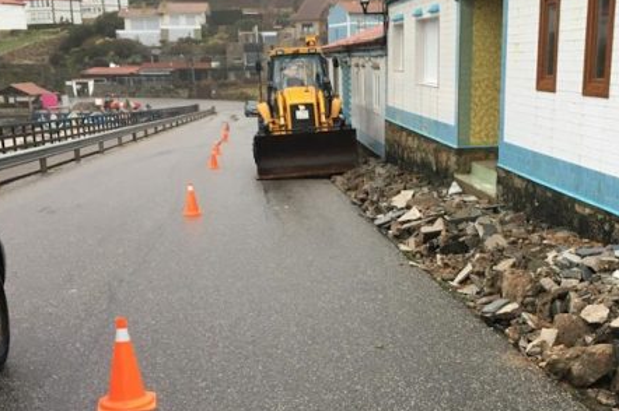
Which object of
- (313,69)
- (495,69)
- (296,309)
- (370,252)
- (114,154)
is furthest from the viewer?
(114,154)

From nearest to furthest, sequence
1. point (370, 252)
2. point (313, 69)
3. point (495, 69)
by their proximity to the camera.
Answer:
point (370, 252) → point (495, 69) → point (313, 69)

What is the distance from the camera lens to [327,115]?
66.9 ft

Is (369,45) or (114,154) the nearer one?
(369,45)

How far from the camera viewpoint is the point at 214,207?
15.0 meters

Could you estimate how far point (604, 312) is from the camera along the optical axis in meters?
6.14

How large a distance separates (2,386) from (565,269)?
17.5ft

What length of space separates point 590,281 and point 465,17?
8.16 m

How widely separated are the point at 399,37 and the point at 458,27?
216 inches

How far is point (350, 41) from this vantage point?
28.2 m

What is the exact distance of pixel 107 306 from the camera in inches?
318

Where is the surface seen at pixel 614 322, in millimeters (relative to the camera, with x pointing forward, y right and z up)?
(5811, 2392, -917)

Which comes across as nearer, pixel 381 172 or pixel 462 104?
pixel 462 104

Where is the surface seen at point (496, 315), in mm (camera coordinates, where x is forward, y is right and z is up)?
(6959, 1736, -1020)

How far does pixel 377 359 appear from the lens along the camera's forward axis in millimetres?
6132

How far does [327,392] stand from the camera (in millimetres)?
5504

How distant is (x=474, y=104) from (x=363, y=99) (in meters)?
11.4

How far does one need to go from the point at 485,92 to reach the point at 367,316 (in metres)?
8.17

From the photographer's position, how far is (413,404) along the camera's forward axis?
520 cm

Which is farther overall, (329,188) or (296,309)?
(329,188)

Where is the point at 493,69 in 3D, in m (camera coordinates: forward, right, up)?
(14.31, 3.48, 2.58)

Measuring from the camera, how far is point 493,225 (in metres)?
10.5

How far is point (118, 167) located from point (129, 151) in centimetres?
675
